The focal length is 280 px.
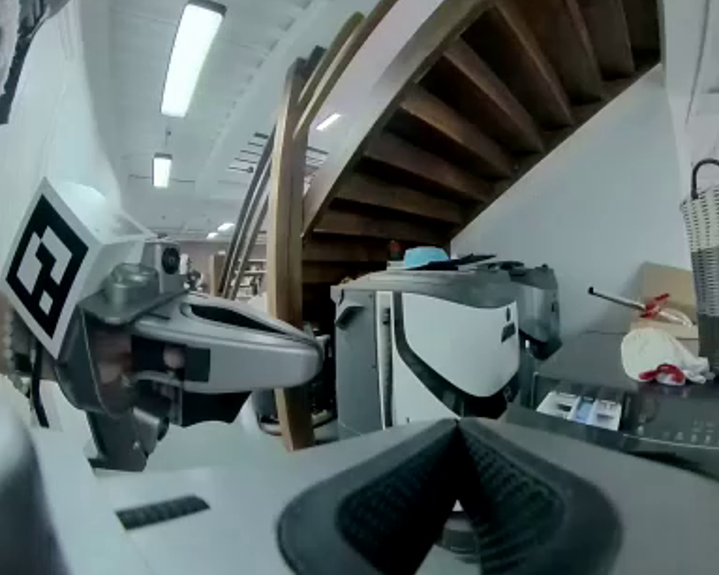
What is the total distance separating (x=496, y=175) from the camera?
5.910ft

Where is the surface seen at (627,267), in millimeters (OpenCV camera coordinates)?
(1681, -120, 1251)

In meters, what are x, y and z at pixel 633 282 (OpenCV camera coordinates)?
(1.711, -0.017, 1.229)

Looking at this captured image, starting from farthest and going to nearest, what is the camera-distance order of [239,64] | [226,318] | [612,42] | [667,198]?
[239,64] > [667,198] > [612,42] > [226,318]

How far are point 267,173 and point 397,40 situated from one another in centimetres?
122.2

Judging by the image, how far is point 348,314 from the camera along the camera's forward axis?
3.572 feet

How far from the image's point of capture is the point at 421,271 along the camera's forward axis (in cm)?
96.0

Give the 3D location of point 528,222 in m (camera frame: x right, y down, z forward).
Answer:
(1.195, -0.482, 1.749)

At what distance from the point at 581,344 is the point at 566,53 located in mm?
1518

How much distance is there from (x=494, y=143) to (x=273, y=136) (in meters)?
1.502

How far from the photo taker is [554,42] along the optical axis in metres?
0.893

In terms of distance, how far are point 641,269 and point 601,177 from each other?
690mm

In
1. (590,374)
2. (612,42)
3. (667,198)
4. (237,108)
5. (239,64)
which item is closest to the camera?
(590,374)

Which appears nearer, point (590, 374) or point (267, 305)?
point (590, 374)

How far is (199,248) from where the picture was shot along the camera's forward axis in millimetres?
5567

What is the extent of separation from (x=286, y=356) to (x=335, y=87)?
1645mm

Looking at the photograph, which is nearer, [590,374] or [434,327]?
[590,374]

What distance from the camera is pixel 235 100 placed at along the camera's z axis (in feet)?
7.632

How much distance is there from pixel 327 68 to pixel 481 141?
974 mm

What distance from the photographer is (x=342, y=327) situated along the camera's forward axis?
1.131m

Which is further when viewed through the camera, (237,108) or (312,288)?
(237,108)

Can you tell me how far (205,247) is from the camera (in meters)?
5.603

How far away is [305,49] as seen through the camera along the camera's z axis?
5.028 feet
